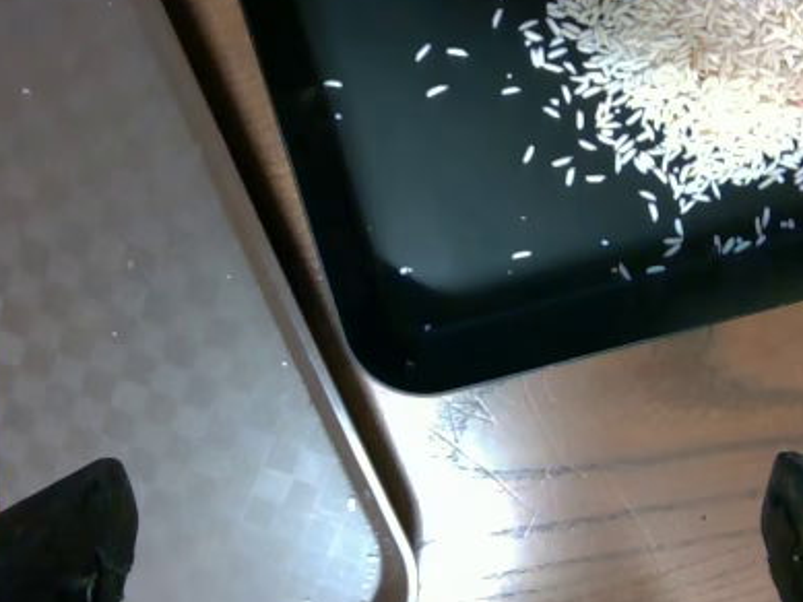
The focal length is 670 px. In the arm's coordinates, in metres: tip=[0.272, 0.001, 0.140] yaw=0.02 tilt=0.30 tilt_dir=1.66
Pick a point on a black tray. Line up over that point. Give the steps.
Black tray: pixel (426, 198)
Where the gripper would land: (446, 313)
Gap right in the picture ≈ -0.007 m
Gap up in the picture ≈ 0.041 m
Picture right, in the arm's axes = (cos(yaw), sin(yaw)) = (cos(0.02), sin(0.02)) = (1.000, 0.020)
Picture up, in the arm's axes = (-sin(yaw), cos(yaw)) = (-0.020, 1.000)
Move = gap right * picture right + gap up * picture up = -0.007 * (1.000, 0.020) + 0.041 * (-0.020, 1.000) = (-0.008, 0.041) m
New position = tip + move = (0.272, 0.001) + (-0.008, 0.041) = (0.264, 0.042) m
Length of the move = sqrt((-0.008)^2 + 0.041^2) = 0.042 m
Lined up already (within 0.02 m)? 0.042 >= 0.02, so no
